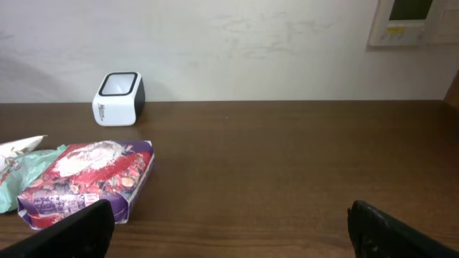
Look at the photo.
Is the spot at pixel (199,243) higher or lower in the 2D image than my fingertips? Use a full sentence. In the 2D image, the spot at pixel (199,243) appears lower than the fingertips.
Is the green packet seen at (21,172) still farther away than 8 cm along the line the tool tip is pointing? Yes
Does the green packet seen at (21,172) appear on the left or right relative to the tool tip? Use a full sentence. In the photo, the green packet seen at (21,172) is found to the left of the gripper.
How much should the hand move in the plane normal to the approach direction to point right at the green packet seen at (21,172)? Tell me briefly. Shift 29.1 cm left and 12.0 cm down.
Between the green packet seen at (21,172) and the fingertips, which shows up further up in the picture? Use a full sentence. The green packet seen at (21,172) is further up in the picture.
